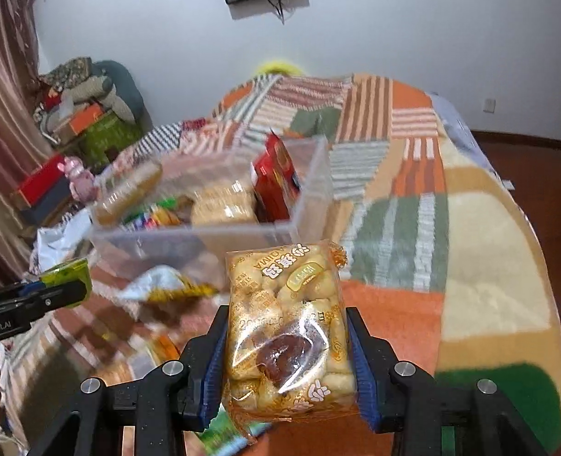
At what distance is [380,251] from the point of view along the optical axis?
0.240m

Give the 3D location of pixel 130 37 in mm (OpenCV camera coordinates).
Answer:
(-923, -1197, 1285)

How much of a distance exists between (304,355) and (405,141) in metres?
0.528

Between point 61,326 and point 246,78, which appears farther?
point 246,78

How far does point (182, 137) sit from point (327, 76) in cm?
86.7

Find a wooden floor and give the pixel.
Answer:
(543,199)

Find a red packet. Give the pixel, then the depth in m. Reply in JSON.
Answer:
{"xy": [276, 180], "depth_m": 0.225}

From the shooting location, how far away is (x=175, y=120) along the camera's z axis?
168.6 cm

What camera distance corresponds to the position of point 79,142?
129.9 cm

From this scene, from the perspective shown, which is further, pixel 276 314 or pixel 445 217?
pixel 445 217

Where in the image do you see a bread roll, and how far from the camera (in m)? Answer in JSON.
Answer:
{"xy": [129, 192], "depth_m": 0.299}

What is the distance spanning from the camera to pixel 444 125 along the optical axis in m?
0.516

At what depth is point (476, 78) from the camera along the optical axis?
1.176 metres

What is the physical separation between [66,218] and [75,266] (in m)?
0.912

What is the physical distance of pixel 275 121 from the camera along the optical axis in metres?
0.603

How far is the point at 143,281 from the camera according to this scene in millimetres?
234

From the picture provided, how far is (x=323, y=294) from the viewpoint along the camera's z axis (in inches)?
4.28

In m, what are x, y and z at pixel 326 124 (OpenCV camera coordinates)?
(0.102, -0.233, 0.607)

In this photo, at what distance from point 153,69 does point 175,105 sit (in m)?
0.287
